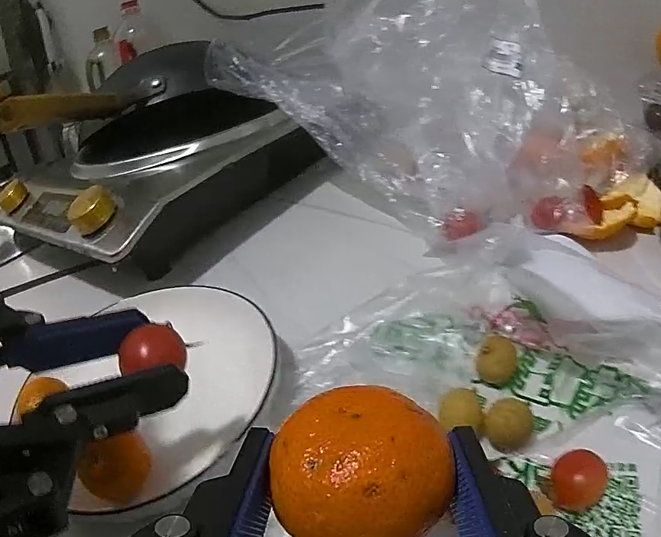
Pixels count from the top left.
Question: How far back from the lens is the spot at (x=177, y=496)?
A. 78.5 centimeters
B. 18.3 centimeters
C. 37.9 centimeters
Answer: B. 18.3 centimeters

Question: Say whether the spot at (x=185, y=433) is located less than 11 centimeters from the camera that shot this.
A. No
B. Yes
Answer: A. No

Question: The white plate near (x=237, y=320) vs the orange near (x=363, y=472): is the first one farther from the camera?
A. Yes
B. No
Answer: A. Yes

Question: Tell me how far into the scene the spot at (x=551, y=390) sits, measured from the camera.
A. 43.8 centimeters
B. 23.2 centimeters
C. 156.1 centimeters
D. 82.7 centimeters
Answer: B. 23.2 centimeters

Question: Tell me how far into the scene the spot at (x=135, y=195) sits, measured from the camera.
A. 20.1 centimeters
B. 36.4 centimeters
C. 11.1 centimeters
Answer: B. 36.4 centimeters

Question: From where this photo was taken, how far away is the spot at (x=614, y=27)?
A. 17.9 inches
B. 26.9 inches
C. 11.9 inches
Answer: A. 17.9 inches

